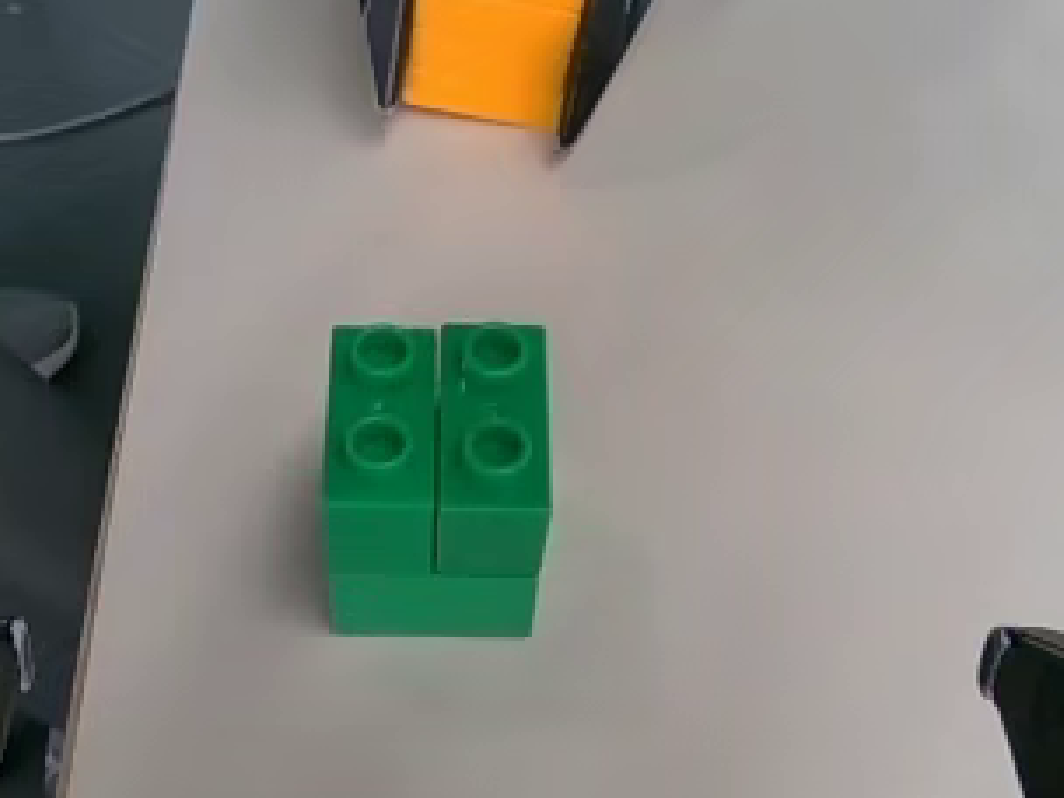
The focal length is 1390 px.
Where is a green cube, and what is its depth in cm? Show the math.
Location: (491, 530)
Edge pixels: (491, 576), (499, 325)
Size in pixels = sqrt((499 - 491)**2 + (576 - 325)**2) = 251 px
Actual size ~ 3.7 cm
Depth = focal length * actual size / size in pixels = 1390 * 3.7 / 251 = 20.5 cm
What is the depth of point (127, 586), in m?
0.242
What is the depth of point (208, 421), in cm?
26.3
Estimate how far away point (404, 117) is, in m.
0.307
